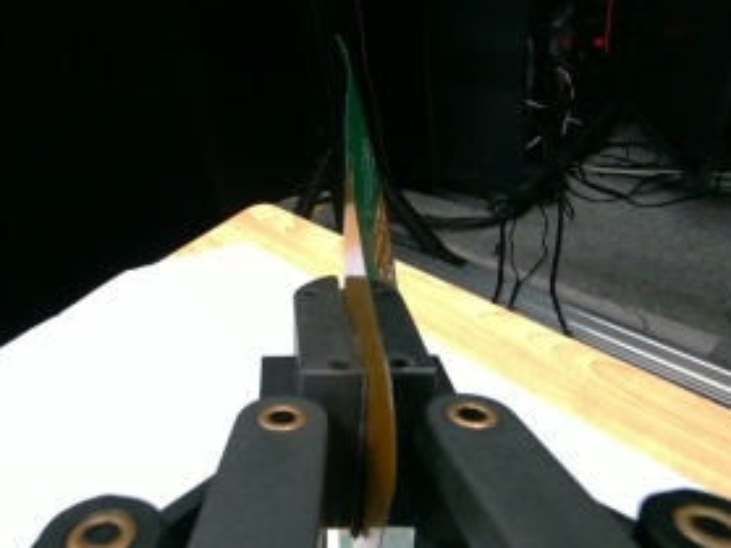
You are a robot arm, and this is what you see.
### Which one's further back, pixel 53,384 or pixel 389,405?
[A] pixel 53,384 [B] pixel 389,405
A

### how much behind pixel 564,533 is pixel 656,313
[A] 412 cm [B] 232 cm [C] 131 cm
C

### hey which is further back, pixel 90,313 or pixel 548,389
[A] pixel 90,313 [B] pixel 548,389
A

